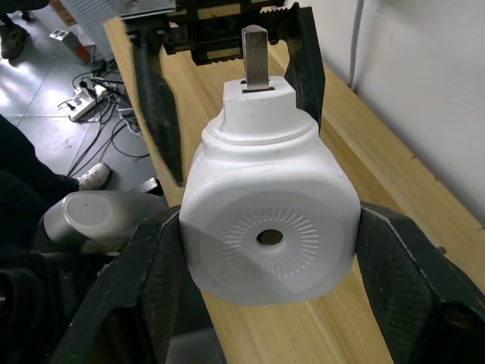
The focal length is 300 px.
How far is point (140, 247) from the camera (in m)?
0.071
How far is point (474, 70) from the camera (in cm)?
24.0
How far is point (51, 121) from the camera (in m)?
1.430
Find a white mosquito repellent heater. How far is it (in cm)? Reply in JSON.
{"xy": [269, 227], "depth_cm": 8.9}
